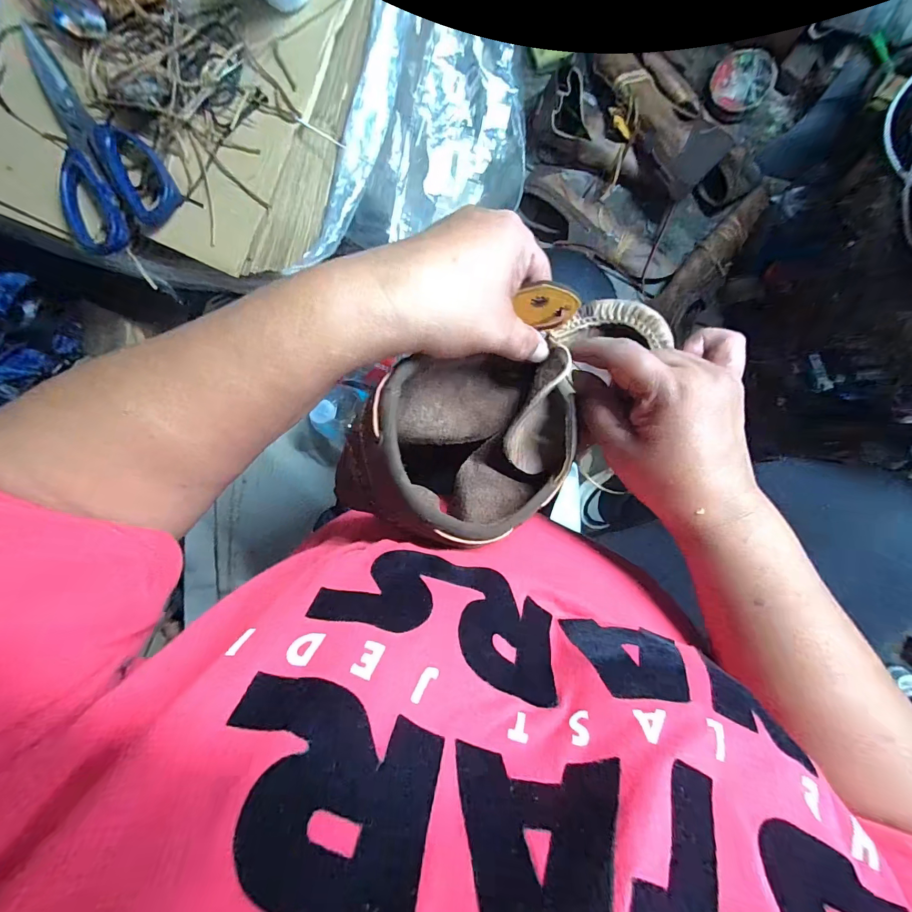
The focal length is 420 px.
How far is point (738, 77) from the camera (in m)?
0.64
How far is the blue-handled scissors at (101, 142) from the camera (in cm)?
30.8
